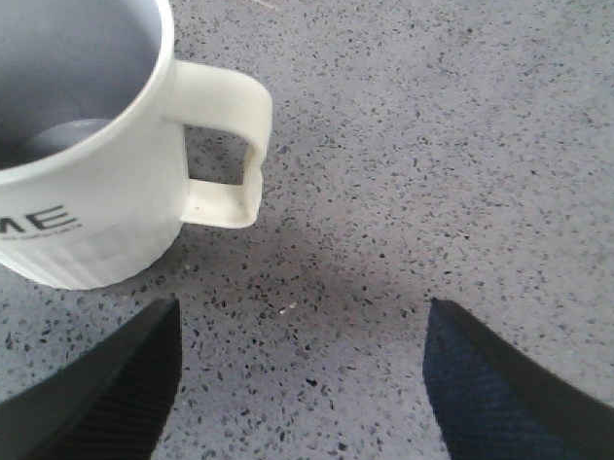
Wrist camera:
<question>Would the spot at pixel (105,16) be more than 0.3 meters from the camera in this shot?
A: No
B: Yes</question>
<answer>A: No</answer>
<question>Would the spot at pixel (94,64) be more than 0.08 meters from the camera in this shot?
A: No
B: Yes</question>
<answer>B: Yes</answer>
<question>Would the spot at pixel (333,257) be more than 0.52 meters from the camera in this shot?
A: No
B: Yes</question>
<answer>A: No</answer>
<question>Would the spot at pixel (380,15) be more than 0.1 meters from the camera in this shot?
A: Yes
B: No</question>
<answer>A: Yes</answer>
<question>Would the spot at pixel (476,291) be more than 0.09 meters from the camera in this shot?
A: No
B: Yes</question>
<answer>B: Yes</answer>
